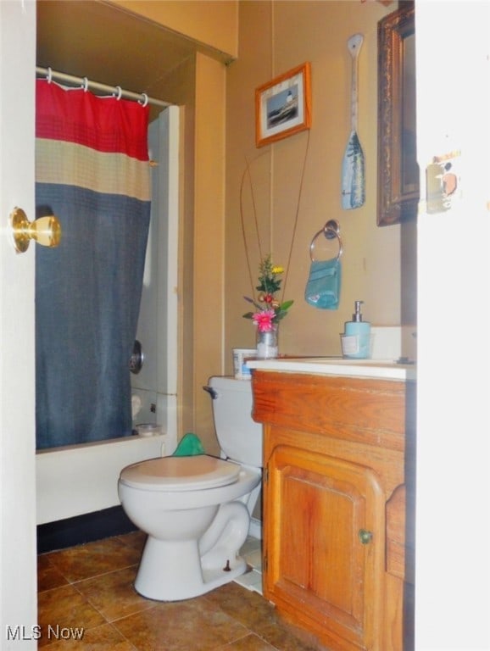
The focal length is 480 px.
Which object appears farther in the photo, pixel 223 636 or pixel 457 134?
pixel 223 636

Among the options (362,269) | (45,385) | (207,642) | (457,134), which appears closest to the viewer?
(457,134)

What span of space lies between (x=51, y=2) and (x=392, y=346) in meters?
1.78

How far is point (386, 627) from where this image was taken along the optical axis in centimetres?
101

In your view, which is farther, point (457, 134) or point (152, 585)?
point (152, 585)

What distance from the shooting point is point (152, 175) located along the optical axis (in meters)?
2.34

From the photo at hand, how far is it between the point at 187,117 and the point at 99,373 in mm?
1222

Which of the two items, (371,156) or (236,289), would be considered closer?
(371,156)

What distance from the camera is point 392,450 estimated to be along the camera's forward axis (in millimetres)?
1013

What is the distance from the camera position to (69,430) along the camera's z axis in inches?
80.4

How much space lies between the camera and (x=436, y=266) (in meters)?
0.43

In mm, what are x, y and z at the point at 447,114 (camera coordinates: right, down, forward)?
(177, -185, 424)

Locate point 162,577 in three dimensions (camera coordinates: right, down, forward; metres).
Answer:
(-0.27, 0.83, 1.59)

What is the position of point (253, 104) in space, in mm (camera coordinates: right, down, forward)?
(38, -951, 2080)

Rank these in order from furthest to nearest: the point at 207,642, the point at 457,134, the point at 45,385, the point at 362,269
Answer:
the point at 45,385 > the point at 362,269 > the point at 207,642 > the point at 457,134

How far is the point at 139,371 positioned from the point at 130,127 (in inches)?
45.1

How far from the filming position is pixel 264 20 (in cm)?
204

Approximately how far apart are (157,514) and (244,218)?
1258 millimetres

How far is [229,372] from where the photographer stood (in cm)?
221

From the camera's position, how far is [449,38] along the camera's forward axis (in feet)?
1.39

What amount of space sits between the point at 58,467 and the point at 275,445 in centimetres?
103

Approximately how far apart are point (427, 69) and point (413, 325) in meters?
1.07

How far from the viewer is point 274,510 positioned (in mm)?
1316
